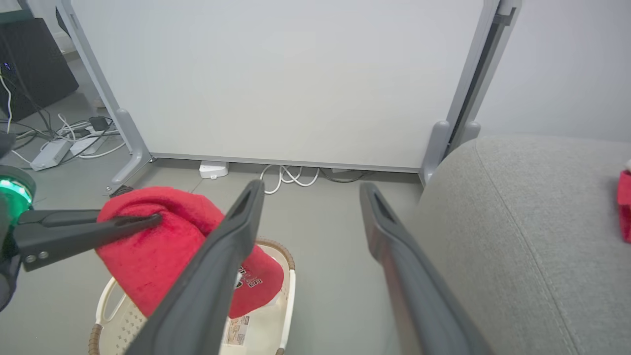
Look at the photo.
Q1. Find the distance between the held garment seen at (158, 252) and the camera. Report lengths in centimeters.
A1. ~16.9 cm

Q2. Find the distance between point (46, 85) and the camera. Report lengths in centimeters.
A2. ~137.0 cm

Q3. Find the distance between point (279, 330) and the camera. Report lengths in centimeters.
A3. ~45.9 cm

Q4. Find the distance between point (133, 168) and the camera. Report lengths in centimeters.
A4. ~77.5 cm

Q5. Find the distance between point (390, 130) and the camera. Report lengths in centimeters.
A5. ~66.5 cm

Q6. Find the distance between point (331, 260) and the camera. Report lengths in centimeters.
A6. ~59.2 cm

